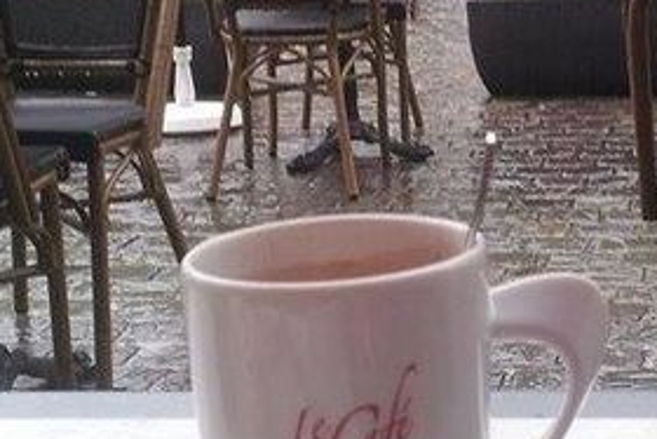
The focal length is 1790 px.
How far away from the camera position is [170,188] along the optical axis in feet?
18.1

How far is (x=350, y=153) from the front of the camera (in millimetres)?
5434

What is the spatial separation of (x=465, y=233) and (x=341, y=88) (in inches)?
189

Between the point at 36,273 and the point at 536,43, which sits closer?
the point at 36,273

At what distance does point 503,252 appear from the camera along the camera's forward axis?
4503 millimetres

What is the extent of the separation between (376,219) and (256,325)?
102mm

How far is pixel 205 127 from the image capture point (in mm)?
6359

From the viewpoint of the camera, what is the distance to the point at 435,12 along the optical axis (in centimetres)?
984

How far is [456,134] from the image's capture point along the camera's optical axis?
627 cm

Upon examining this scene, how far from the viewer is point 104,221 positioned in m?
3.50

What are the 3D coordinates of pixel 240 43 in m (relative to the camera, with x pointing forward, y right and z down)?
(5.32, -0.26, -0.51)

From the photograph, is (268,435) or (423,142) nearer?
(268,435)

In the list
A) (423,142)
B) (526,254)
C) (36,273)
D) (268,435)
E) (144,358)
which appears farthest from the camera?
(423,142)

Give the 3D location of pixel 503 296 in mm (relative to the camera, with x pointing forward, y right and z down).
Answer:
(603, 59, 26)

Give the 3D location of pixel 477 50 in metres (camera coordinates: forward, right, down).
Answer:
(6.92, 0.57, -0.65)

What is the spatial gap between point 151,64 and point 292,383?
3.23 m

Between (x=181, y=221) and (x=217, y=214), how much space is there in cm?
13

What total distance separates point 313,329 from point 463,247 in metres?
0.09

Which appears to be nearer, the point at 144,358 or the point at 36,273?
the point at 36,273

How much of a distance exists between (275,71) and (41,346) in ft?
10.5

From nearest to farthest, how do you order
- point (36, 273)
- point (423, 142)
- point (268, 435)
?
1. point (268, 435)
2. point (36, 273)
3. point (423, 142)

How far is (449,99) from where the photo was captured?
7.01m

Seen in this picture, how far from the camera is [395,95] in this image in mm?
7106
